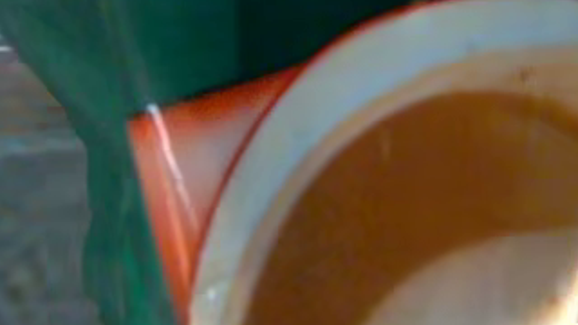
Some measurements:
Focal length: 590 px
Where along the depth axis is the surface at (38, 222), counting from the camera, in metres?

Roughly 0.577 m from the viewpoint.

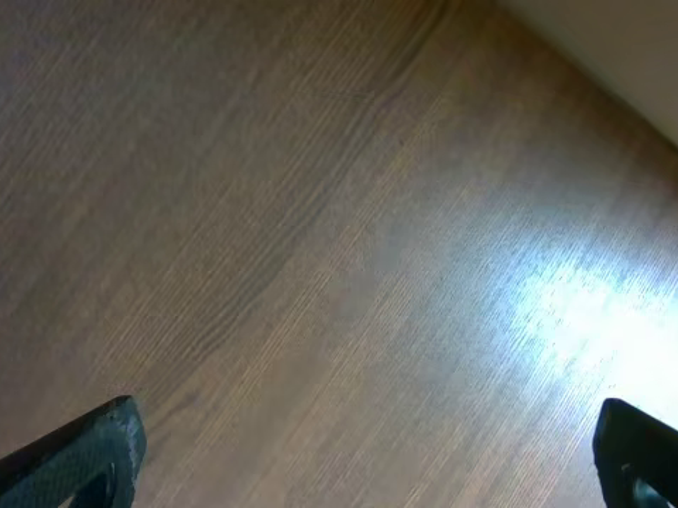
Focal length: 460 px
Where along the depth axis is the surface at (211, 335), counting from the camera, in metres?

Roughly 0.338 m from the viewpoint.

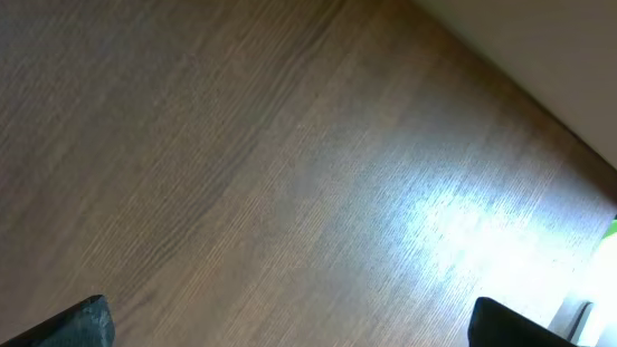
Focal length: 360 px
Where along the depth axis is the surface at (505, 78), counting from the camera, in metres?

Roughly 0.391 m from the viewpoint.

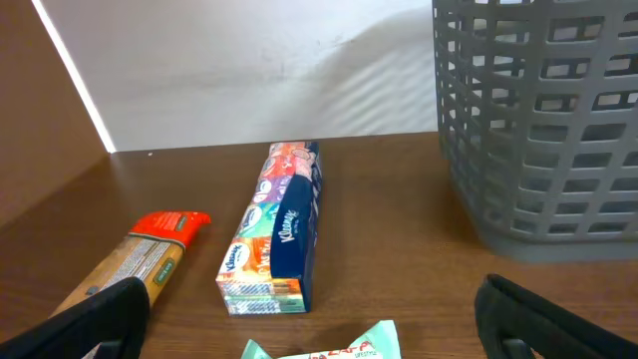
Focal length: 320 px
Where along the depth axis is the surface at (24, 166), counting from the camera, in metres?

Roughly 0.518 m from the viewpoint.

